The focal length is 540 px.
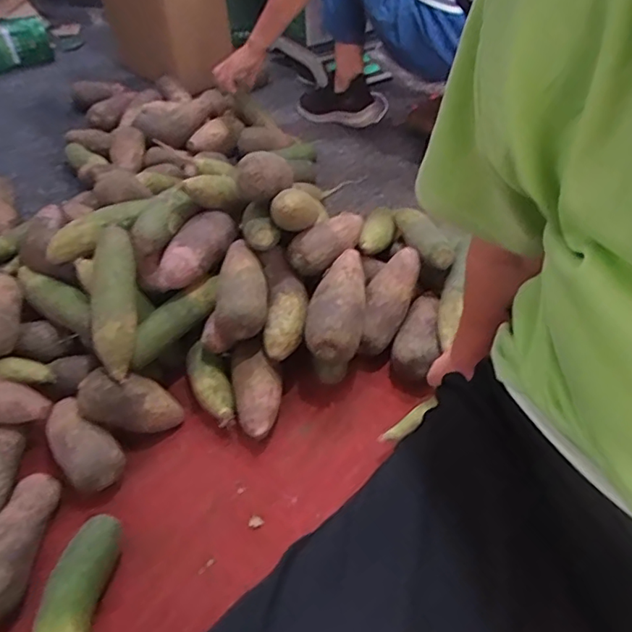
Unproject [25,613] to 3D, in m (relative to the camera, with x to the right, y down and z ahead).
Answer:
(-0.318, 0.326, 0.611)

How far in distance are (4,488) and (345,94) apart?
1.066m

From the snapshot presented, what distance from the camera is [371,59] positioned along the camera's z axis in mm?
1422

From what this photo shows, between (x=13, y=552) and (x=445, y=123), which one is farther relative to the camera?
(x=13, y=552)

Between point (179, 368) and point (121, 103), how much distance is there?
2.735 feet

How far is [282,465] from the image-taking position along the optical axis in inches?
28.75

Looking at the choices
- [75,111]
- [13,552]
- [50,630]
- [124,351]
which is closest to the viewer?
[50,630]

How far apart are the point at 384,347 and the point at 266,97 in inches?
37.37

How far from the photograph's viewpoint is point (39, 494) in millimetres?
673

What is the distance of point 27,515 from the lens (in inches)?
25.65

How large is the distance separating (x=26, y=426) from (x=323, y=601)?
24.96 inches

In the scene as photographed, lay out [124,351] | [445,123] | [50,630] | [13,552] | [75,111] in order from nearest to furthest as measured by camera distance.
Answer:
[445,123], [50,630], [13,552], [124,351], [75,111]

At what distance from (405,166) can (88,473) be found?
916 millimetres

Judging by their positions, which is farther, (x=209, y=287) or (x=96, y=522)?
(x=209, y=287)

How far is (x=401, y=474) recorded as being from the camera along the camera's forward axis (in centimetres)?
35.6

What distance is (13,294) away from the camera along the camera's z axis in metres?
0.829

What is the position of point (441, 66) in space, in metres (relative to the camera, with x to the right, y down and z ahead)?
(0.248, -0.490, 1.043)

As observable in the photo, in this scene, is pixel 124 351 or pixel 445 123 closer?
pixel 445 123

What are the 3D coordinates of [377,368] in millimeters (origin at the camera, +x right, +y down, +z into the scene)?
(96, 80, 831)

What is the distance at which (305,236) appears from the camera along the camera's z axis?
79.9cm

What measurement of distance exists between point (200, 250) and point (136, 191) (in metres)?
0.272

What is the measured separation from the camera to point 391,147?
50.99 inches

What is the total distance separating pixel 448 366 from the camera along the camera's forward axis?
0.618m
